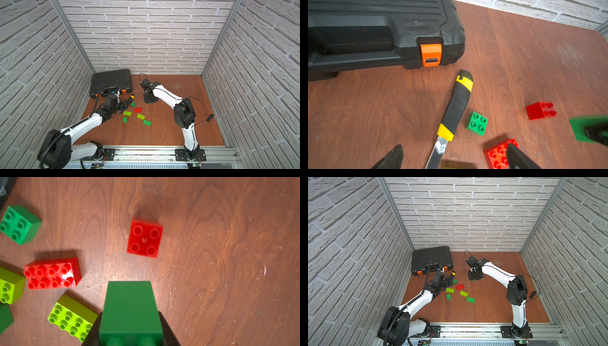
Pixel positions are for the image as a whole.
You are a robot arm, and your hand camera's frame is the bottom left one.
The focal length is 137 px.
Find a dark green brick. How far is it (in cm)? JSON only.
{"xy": [129, 312], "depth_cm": 7.4}
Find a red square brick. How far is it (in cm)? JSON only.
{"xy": [145, 237], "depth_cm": 13.9}
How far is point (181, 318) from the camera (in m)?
0.201
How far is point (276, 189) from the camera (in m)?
0.159
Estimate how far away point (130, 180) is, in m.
0.161
